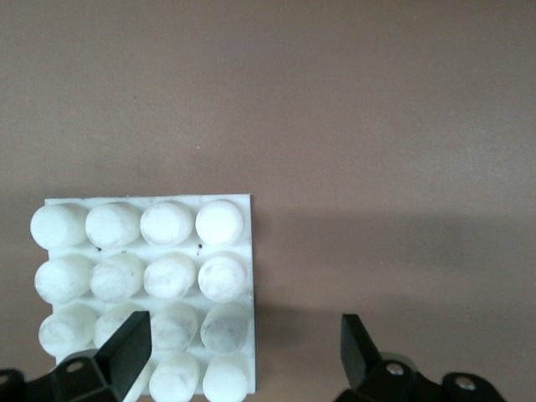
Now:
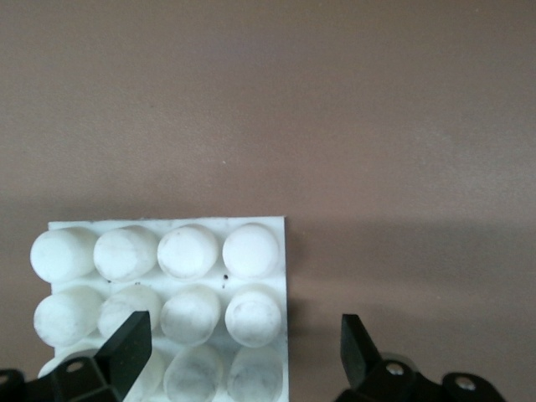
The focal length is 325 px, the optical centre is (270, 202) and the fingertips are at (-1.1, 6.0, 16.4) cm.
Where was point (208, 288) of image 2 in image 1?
[185, 255]
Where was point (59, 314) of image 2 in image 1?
[57, 276]
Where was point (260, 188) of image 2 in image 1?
[230, 169]
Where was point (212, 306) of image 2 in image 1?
[187, 269]
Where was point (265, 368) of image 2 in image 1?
[231, 319]
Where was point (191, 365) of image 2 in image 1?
[169, 318]
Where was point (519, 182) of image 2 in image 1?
[448, 165]
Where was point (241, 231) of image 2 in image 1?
[211, 205]
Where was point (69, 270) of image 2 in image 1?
[64, 239]
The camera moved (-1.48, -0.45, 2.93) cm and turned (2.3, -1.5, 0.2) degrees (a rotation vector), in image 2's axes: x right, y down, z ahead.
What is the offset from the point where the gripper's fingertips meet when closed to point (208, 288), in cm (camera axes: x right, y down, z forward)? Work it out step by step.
Match in image 1: (185, 255)
Lens distortion: small
Without the rotation = (185, 255) rotated by (-2.3, 1.5, -0.2) degrees = (194, 268)
Disparity in y = 268 - 288 = -20 px
Pixels from centre = 268 - 202 = 66 px
Depth = (focal length * move down - pixels from centre * move ahead) / disparity = (325 * (-0.45) - 66 * 2.93) / (-20) = (-146.25 - 193.38) / (-20) = -339.63 / (-20) = 17.0 cm
Right of the camera = (x - centre x) * depth / focal length = (208 - 270) * 17.0 / 325 = -3.2 cm
Down from the camera = (y - centre y) * depth / focal length = (288 - 202) * 17.0 / 325 = 4.5 cm
Offset = (right, down, depth) - fingertips = (-3.2, 4.5, 17.0) - (-1.1, 6.0, 16.4) = (-2.1, -1.5, 0.6) cm
Between the fingers? maybe
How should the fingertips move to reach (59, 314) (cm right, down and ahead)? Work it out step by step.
Match in image 1: (57, 276)
Lens distortion: small
Without the rotation = (57, 276) rotated by (-2.3, 1.5, -0.2) degrees = (67, 289)
Disparity in y = 289 - 314 = -25 px
Pixels from centre = 289 - 202 = 87 px
Depth = (focal length * move down - pixels from centre * move ahead) / disparity = (325 * (-0.45) - 87 * 2.93) / (-25) = (-146.25 - 254.91) / (-25) = -401.16 / (-25) = 16.0 cm
Right of the camera = (x - centre x) * depth / focal length = (59 - 270) * 16.0 / 325 = -10.4 cm
Down from the camera = (y - centre y) * depth / focal length = (314 - 202) * 16.0 / 325 = 5.5 cm
Offset = (right, down, depth) - fingertips = (-10.4, 5.5, 16.0) - (-1.1, 6.0, 16.4) = (-9.3, -0.5, -0.4) cm
Between the fingers? no
